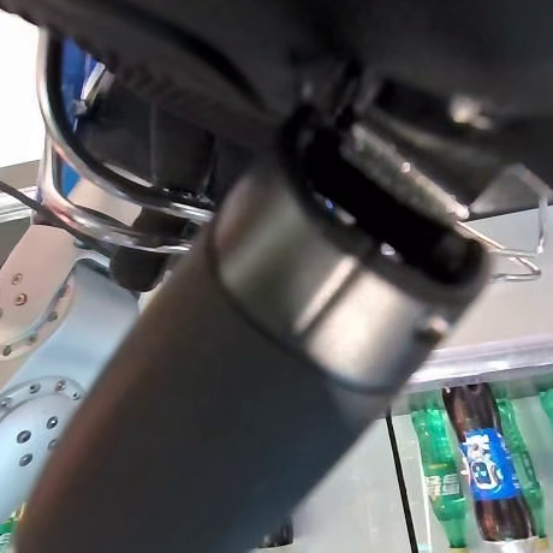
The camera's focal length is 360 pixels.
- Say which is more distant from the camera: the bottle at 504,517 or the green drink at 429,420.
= green drink
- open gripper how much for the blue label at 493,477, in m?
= 0.050
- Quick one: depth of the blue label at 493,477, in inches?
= 16.3
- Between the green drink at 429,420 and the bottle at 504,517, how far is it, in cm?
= 25.5
